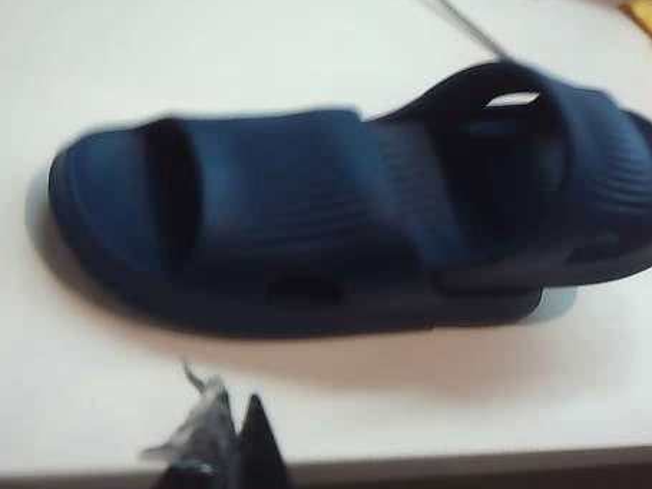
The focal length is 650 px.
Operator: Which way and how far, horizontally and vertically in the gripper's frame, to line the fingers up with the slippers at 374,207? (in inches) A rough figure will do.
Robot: right 2in, down 3in
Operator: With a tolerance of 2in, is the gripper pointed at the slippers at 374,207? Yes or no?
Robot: no
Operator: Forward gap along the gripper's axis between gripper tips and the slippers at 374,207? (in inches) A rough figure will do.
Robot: 7in
